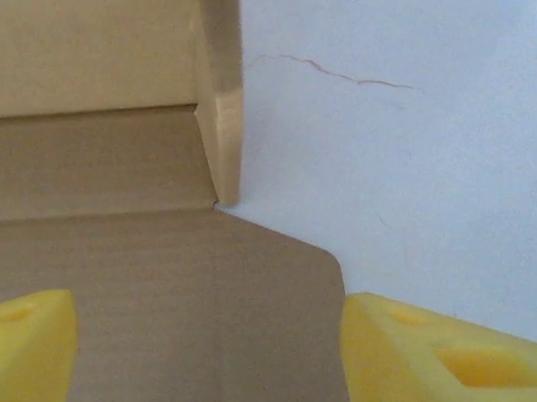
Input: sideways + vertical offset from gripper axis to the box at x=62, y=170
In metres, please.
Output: You'd move 0.065 metres left and 0.035 metres down.
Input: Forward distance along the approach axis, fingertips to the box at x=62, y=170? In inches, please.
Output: Looks like 4.6 inches.
